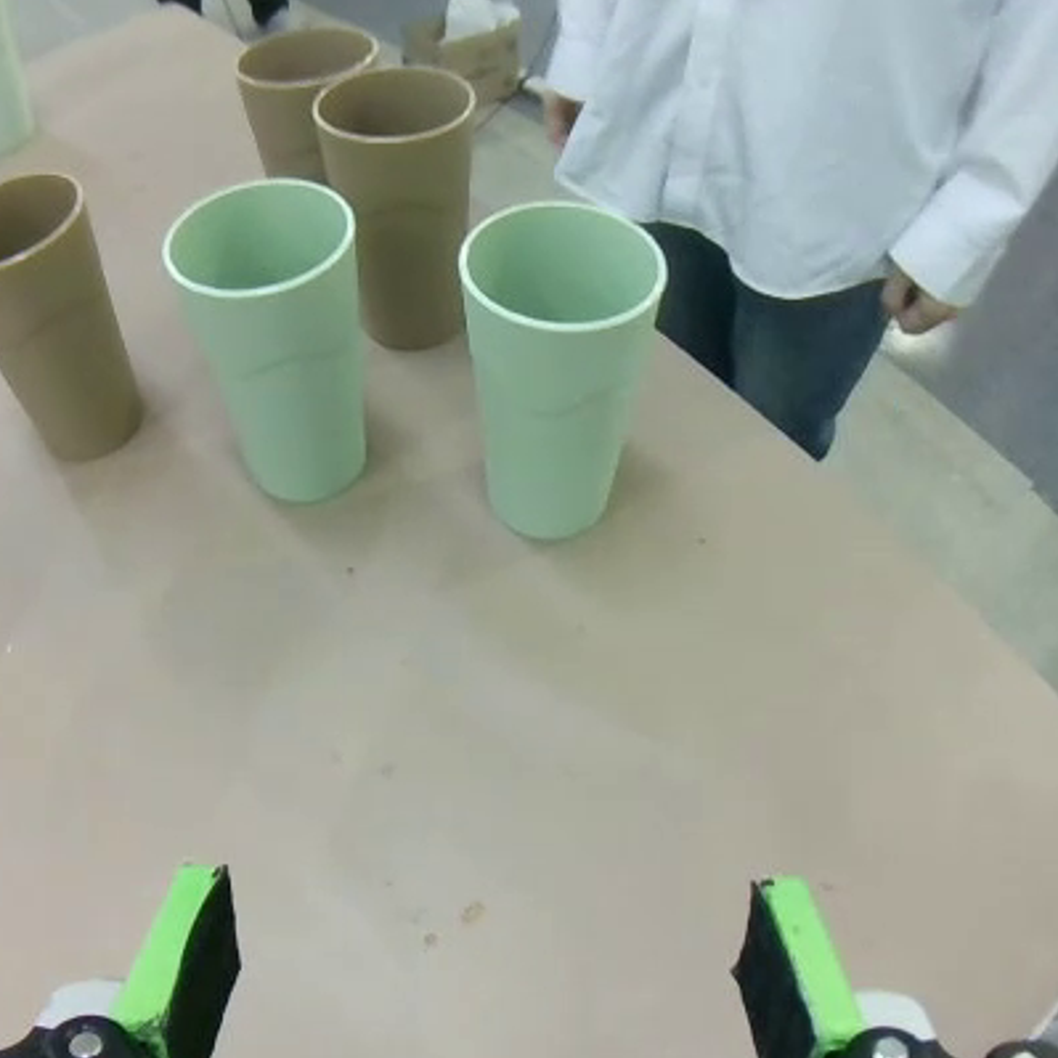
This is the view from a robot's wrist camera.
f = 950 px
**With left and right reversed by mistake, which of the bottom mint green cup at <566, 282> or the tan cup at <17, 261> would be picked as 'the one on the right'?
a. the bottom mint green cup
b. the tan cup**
b

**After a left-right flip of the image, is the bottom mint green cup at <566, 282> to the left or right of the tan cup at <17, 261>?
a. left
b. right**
a

